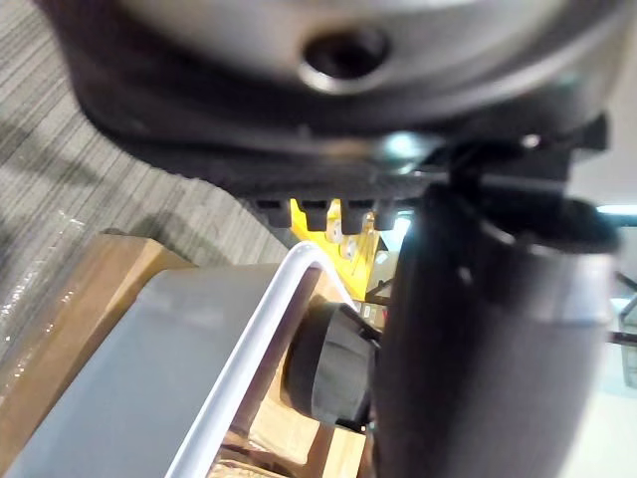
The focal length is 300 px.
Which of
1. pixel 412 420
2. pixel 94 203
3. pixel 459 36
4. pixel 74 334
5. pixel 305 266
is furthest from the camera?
pixel 94 203

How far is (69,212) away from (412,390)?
2.659ft

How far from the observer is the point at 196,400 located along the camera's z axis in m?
0.320

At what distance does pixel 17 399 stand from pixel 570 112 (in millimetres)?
780

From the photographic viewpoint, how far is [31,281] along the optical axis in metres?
0.579

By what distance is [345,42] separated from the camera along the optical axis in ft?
0.128

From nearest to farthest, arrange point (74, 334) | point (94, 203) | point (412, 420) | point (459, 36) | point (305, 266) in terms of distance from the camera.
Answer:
point (459, 36)
point (412, 420)
point (305, 266)
point (74, 334)
point (94, 203)

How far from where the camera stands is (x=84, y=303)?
1.769 ft

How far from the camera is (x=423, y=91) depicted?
4.3 cm

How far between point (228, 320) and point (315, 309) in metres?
0.107

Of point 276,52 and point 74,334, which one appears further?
point 74,334

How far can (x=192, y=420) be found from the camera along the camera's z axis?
30.8 cm

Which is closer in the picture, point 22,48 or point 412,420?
point 412,420

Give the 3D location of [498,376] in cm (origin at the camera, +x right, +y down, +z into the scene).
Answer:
(2.6, 1.9, 4.6)

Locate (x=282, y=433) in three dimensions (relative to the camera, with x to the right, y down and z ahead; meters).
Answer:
(-0.060, 0.212, 0.359)

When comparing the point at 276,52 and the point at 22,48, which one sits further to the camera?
the point at 22,48

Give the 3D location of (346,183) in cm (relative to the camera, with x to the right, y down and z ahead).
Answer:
(0.3, -1.7, 6.8)

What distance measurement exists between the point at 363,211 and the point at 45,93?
0.791m

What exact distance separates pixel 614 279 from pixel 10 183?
815 mm

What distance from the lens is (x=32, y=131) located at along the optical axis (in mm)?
555

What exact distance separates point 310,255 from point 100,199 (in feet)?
1.915

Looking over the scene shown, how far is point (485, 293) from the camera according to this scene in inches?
1.79

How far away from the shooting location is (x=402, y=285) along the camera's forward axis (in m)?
0.064
